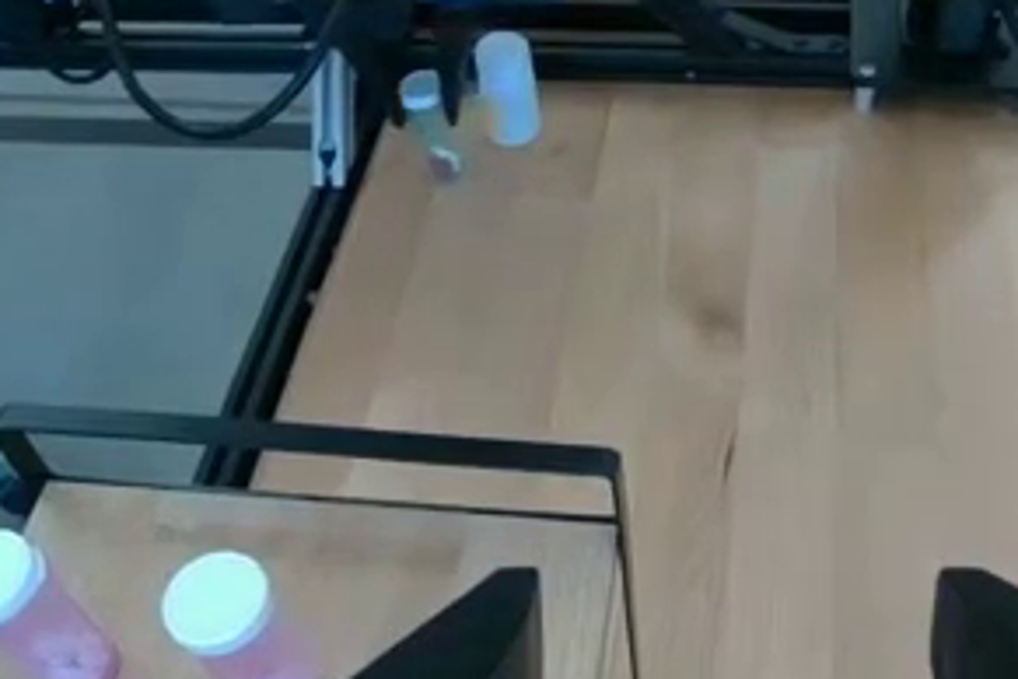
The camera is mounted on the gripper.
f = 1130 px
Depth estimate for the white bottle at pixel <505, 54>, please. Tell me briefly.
657 millimetres.
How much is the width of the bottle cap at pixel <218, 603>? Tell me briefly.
About 27 millimetres across.
